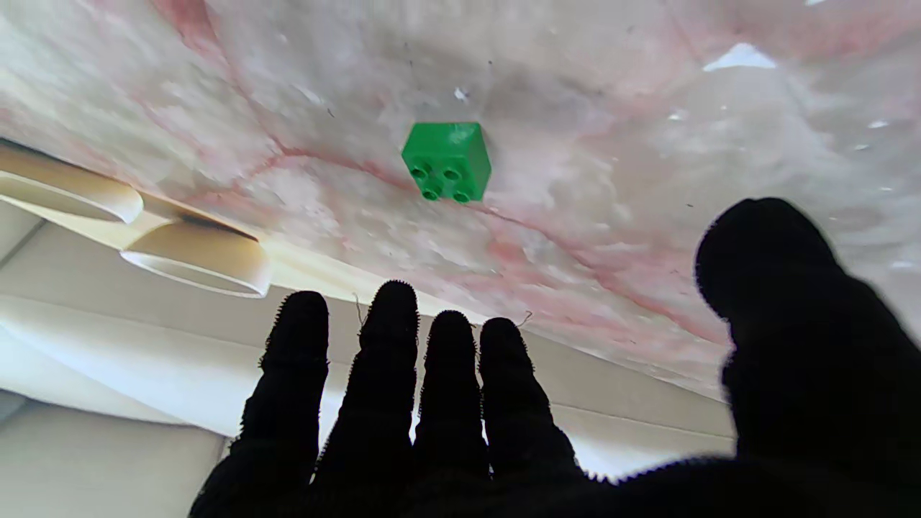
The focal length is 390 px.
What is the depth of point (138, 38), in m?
0.191
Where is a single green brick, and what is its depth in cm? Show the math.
Location: (447, 160)
Edges: (405, 163), (490, 162)
Span in pixels = √((490 - 405)² + (163 - 162)²) = 85 px
True span ≈ 4.0 cm
Depth = focal length × true span / span in pixels = 390 × 4.0 / 85 = 18.4 cm
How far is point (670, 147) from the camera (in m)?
0.151
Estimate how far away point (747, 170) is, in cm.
14.9
